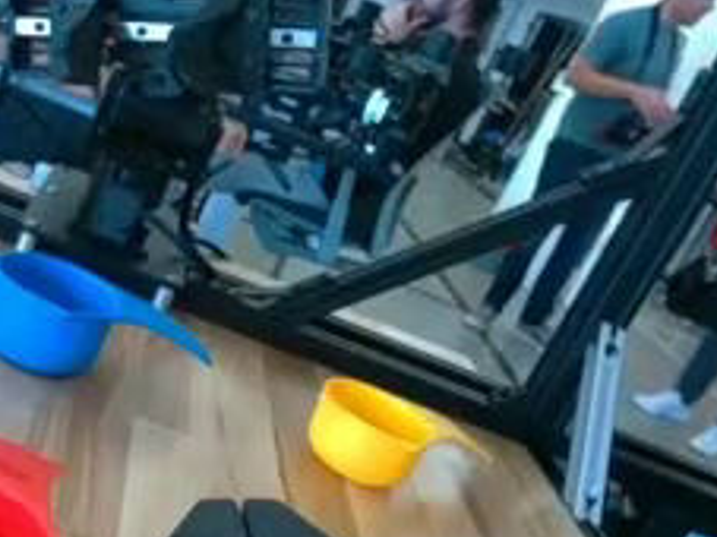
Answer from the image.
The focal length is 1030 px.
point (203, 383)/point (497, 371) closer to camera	point (203, 383)
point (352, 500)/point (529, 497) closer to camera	point (352, 500)
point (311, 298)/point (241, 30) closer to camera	point (241, 30)
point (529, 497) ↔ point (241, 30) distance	0.37 meters
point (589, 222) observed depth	0.80 meters
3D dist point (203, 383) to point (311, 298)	0.16 meters
